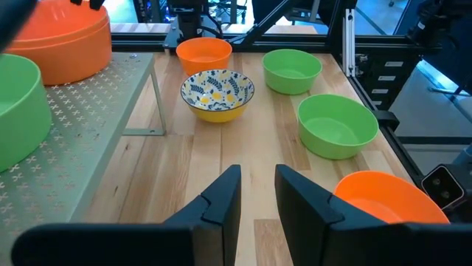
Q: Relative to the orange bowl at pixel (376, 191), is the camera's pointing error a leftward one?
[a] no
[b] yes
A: b
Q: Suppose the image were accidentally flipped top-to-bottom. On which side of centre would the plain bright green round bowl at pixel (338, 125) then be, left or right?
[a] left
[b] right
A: b
